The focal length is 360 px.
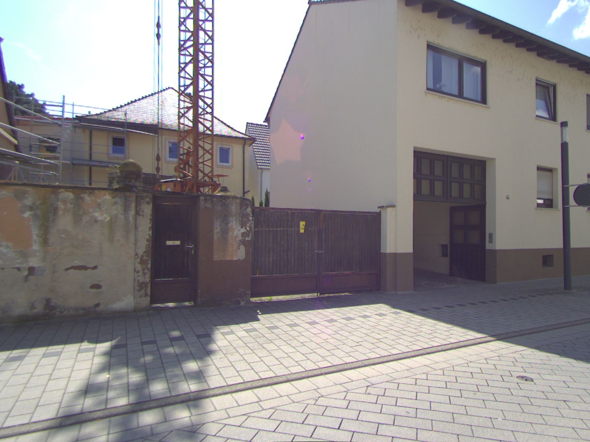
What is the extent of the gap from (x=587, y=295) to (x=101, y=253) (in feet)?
35.0

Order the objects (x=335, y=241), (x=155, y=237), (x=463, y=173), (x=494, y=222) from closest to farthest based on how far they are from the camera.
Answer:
(x=155, y=237) < (x=335, y=241) < (x=494, y=222) < (x=463, y=173)

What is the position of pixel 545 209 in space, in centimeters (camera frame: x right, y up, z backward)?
(839, 38, -1169)

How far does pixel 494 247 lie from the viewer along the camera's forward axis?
10569mm

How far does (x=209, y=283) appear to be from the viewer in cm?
720

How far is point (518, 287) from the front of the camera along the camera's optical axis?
9.50 meters

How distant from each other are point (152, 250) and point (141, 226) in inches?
22.7

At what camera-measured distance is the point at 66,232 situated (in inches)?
248

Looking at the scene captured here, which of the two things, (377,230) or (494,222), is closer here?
(377,230)

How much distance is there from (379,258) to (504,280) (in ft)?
14.5

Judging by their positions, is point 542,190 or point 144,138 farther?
point 144,138

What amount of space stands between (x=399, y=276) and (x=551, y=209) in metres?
6.88

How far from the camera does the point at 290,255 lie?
824cm

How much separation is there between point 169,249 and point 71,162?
59.7ft

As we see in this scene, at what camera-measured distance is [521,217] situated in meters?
11.1

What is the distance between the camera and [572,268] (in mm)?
12376

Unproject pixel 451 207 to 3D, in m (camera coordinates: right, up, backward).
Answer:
(5.32, 0.45, -12.00)

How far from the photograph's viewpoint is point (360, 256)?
903cm

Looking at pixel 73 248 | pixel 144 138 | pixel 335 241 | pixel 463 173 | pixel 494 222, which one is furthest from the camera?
pixel 144 138

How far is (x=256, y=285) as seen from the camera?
7994mm

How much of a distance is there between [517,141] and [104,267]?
1178 cm

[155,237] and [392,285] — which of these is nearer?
[155,237]

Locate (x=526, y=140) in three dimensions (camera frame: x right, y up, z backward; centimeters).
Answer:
(748, 251, -1132)
